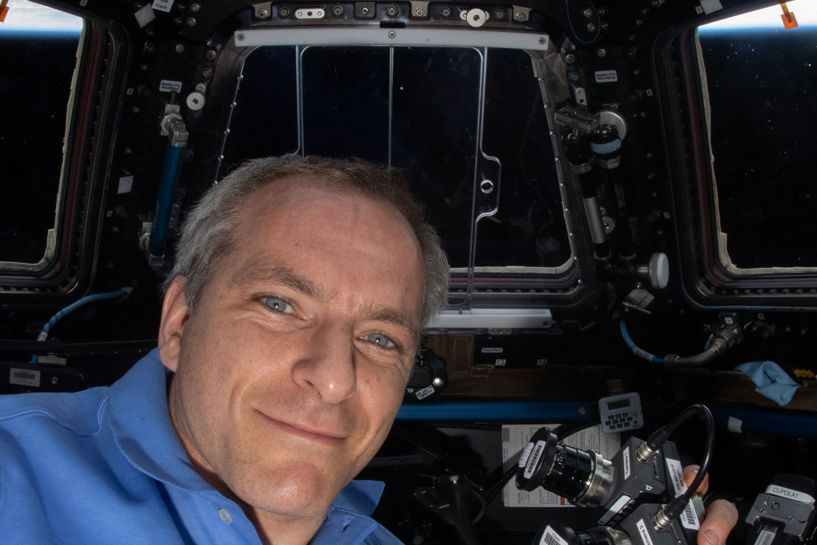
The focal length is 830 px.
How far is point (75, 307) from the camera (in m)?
1.310
